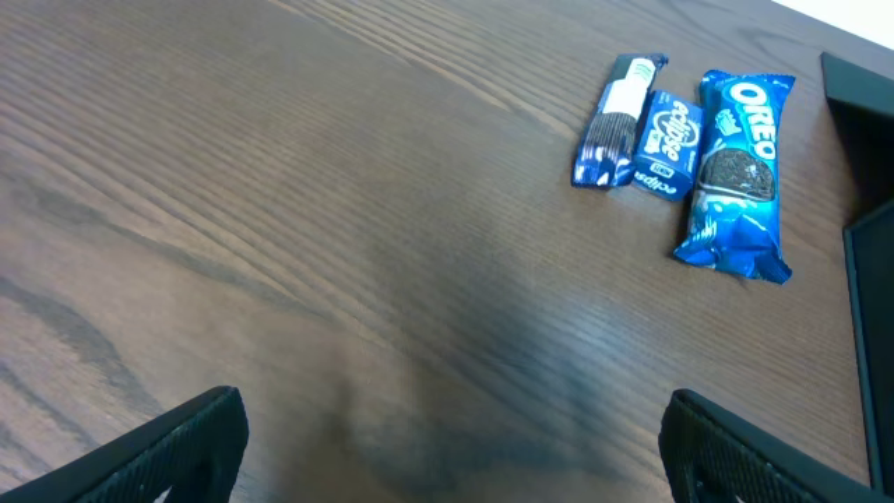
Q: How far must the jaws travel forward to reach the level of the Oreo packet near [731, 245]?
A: ~13.8cm
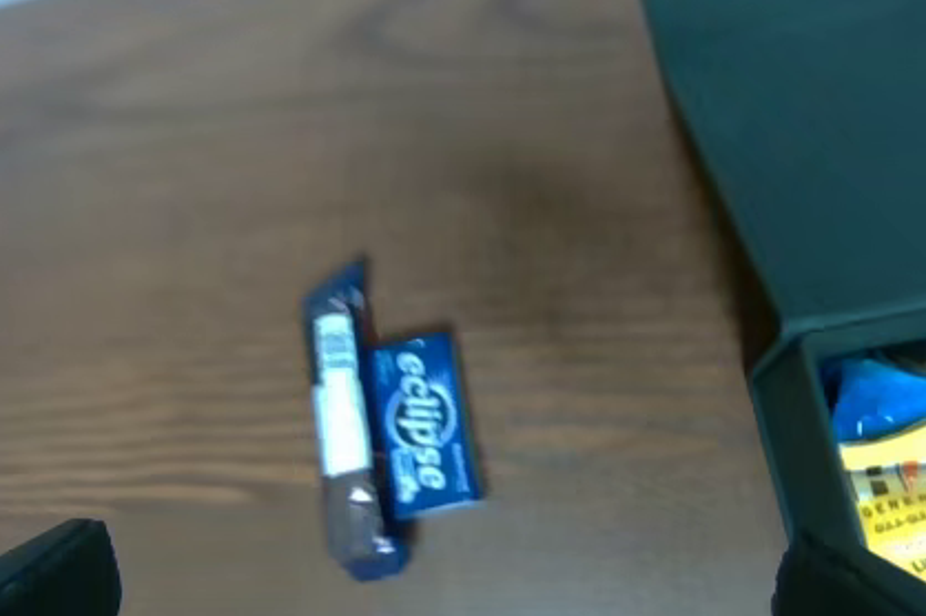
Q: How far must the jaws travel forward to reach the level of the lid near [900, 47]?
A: ~27.6cm
